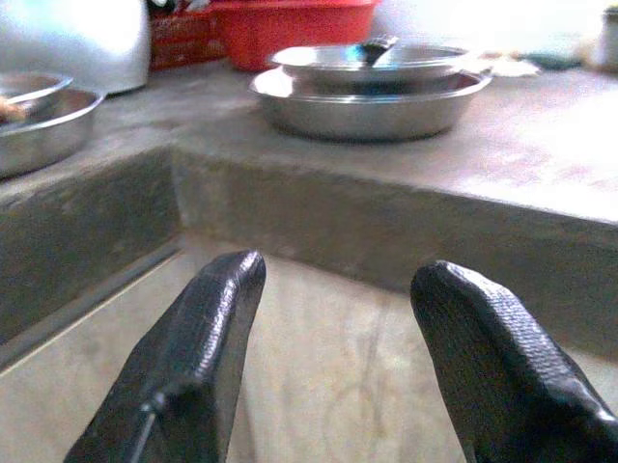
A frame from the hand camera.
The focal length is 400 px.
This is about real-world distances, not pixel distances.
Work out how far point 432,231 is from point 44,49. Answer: ~39.6 centimeters
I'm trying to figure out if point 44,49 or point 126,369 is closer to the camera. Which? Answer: Point 126,369
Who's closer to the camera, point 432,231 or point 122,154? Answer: Point 432,231
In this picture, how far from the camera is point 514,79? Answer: ~46.1 centimeters
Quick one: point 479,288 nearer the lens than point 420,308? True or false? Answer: True
